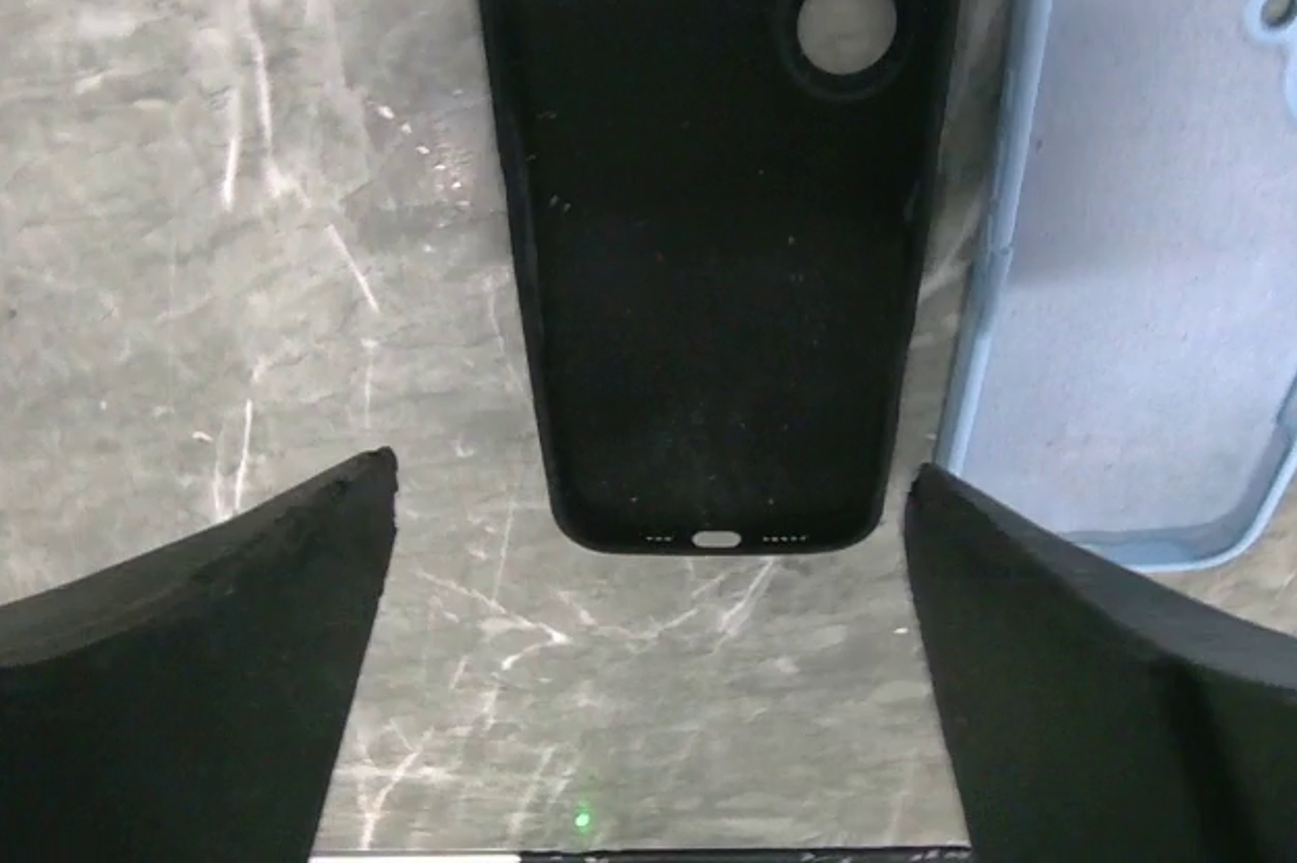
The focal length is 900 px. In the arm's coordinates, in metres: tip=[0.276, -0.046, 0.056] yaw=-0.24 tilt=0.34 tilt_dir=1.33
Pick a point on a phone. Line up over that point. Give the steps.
Phone: at (1254, 63)
Where the gripper would land: (659, 342)
Gap right in the image ≈ 0.103 m
Gap up in the image ≈ 0.059 m
Image right, in the arm's axes = (cos(yaw), sin(yaw)) = (cos(-0.24), sin(-0.24)) = (0.971, -0.238)
Image up, in the arm's axes = (-sin(yaw), cos(yaw)) = (0.238, 0.971)
Move = gap right × image right + gap up × image up = 0.103 × (0.971, -0.238) + 0.059 × (0.238, 0.971) = (0.114, 0.033) m
New position = tip + move = (0.276, -0.046) + (0.114, 0.033) = (0.390, -0.013) m
Length of the move = √(0.114² + 0.033²) = 0.119 m
Lined up before moving (within 0.02 m)? 0.119 ≥ 0.02, so no
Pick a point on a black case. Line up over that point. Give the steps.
Black case: at (723, 169)
Where the gripper would land: (659, 342)
Gap right in the image ≈ 0.012 m
Gap up in the image ≈ 0.038 m
Image right, in the arm's axes = (cos(yaw), sin(yaw)) = (cos(-0.24), sin(-0.24)) = (0.971, -0.238)
Image up, in the arm's axes = (-sin(yaw), cos(yaw)) = (0.238, 0.971)
Move = gap right × image right + gap up × image up = 0.012 × (0.971, -0.238) + 0.038 × (0.238, 0.971) = (0.021, 0.034) m
New position = tip + move = (0.276, -0.046) + (0.021, 0.034) = (0.297, -0.012) m
Length of the move = √(0.021² + 0.034²) = 0.040 m
Lined up before moving (within 0.02 m)? 0.040 ≥ 0.02, so no
